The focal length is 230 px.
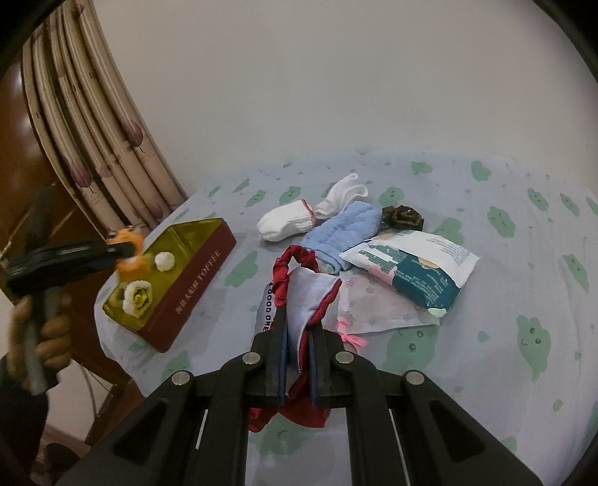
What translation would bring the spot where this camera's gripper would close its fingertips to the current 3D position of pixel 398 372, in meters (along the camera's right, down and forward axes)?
(0.081, 0.061, 0.030)

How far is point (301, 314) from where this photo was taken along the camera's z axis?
0.106 meters

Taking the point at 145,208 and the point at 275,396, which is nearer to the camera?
the point at 275,396

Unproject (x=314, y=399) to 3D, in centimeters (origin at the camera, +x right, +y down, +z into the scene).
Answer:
(0.5, 4.8, 6.6)

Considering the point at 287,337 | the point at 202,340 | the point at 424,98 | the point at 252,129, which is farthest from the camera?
the point at 252,129

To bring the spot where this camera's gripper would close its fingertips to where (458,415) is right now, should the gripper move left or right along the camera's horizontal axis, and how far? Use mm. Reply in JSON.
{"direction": "right", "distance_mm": 47}

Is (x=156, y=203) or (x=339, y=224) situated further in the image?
(x=156, y=203)

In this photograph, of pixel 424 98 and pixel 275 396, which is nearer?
pixel 275 396

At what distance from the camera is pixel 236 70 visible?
437 mm

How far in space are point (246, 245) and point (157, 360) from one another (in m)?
0.229

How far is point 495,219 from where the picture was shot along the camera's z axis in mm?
233

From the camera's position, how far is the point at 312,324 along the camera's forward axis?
0.101 m

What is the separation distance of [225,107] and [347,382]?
0.698 m

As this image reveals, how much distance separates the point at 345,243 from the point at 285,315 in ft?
0.576

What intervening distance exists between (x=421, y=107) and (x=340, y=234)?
1.143 ft

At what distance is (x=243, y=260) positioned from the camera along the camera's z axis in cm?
34.7

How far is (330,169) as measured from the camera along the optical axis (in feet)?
1.632

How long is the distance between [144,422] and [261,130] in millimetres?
651

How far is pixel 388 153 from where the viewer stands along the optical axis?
0.460 meters

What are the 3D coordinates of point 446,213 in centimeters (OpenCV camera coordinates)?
(21.0, -5.7, 27.5)

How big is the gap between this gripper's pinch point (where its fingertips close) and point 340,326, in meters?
0.092

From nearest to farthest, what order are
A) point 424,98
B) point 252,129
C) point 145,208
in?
1. point 424,98
2. point 252,129
3. point 145,208

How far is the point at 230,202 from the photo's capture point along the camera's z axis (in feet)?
1.816

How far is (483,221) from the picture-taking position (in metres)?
0.240

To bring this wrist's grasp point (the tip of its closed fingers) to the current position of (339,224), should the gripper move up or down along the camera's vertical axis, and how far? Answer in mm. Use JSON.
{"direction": "up", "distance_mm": 74}

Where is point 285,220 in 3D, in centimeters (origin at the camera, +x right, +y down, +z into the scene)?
(-1.8, -4.8, 32.5)

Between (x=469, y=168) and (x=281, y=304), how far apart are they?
44.1 cm
